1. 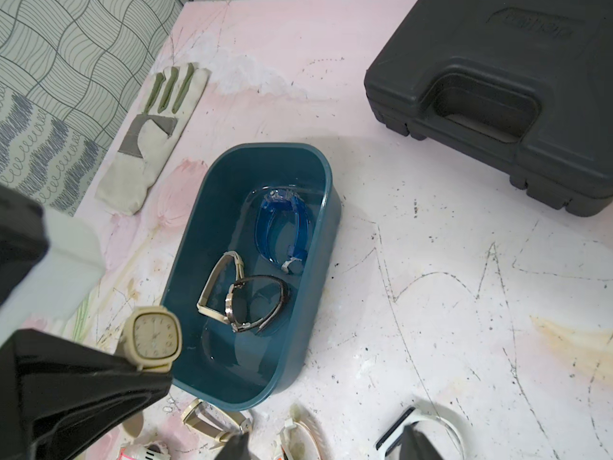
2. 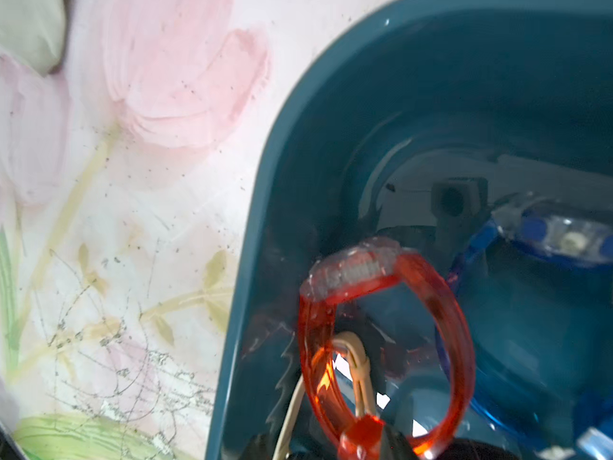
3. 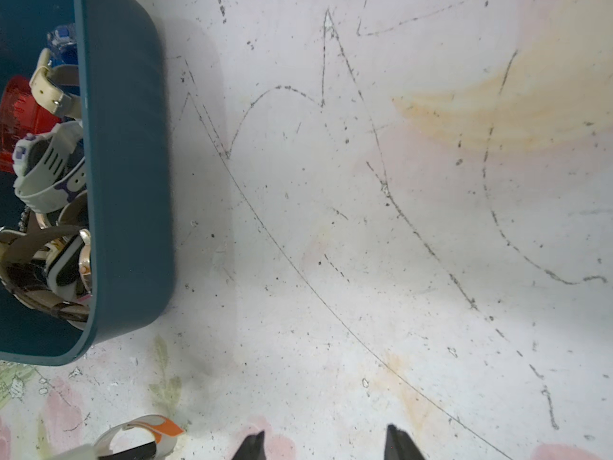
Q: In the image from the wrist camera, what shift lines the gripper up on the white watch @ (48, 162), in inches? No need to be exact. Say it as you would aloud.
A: Left seven inches, up two inches.
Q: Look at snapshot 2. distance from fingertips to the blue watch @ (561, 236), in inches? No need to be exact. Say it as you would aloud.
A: Three inches.
